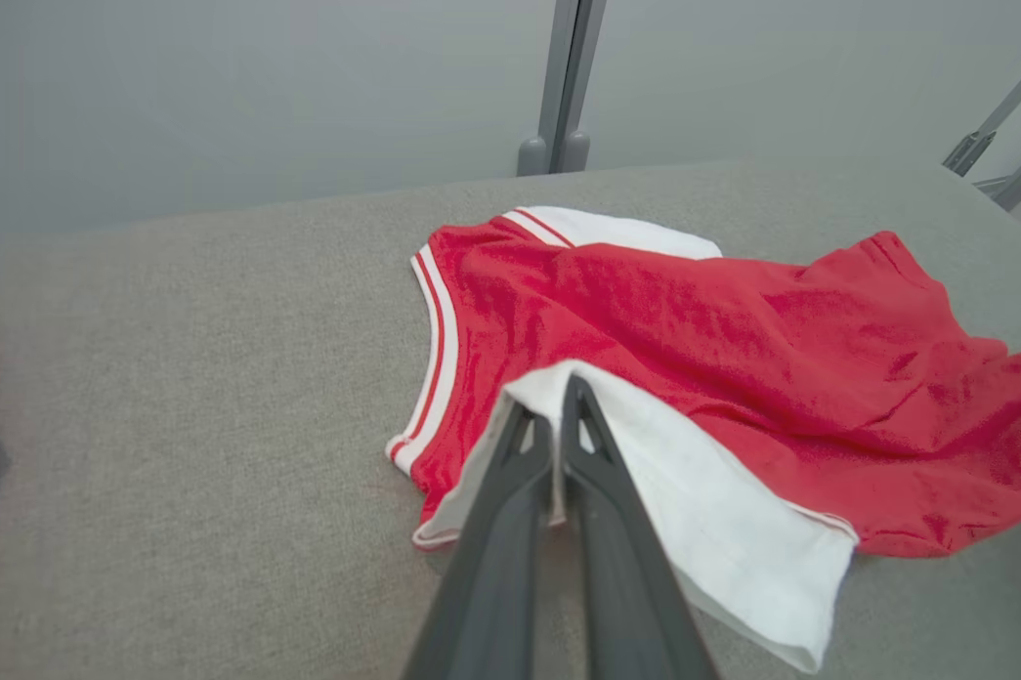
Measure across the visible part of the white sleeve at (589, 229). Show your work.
True size ≈ 14.3 cm
Endpoints: (512, 221), (713, 242)
Size in the image = √((713 − 512)² + (242 − 221)²) = 202 px
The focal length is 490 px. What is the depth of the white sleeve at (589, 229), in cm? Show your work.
Depth = focal length × true size ÷ size in the image = 490 × 14.3 ÷ 202 = 34.7 cm
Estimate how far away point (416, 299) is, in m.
0.29
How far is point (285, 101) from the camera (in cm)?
50.2
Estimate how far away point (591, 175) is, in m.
0.43
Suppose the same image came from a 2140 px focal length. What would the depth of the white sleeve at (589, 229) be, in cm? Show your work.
Depth = focal length × true size ÷ size in the image = 2140 × 14.3 ÷ 202 = 151.5 cm
